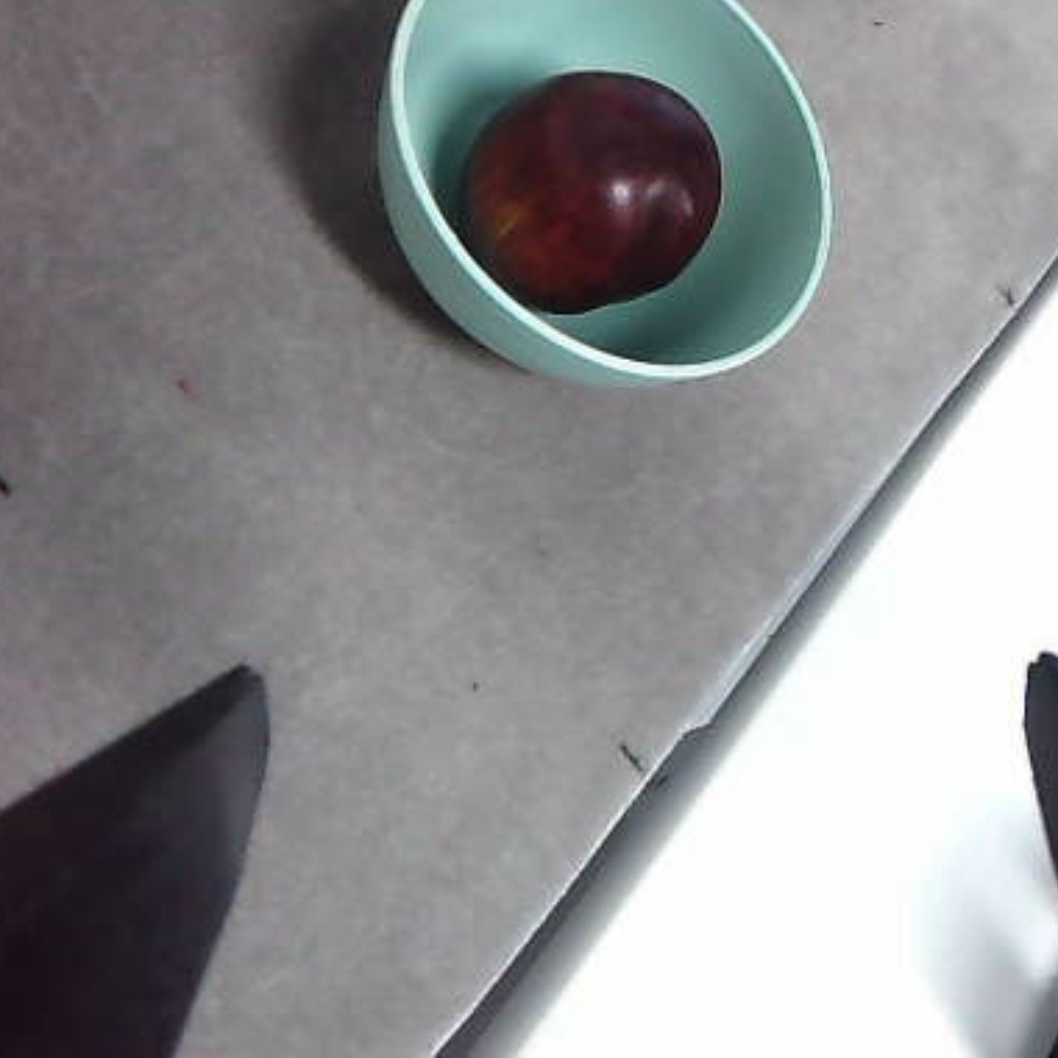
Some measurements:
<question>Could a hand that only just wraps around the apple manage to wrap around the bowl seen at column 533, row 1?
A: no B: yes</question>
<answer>A</answer>
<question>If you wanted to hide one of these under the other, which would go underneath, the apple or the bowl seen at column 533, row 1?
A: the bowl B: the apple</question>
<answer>B</answer>
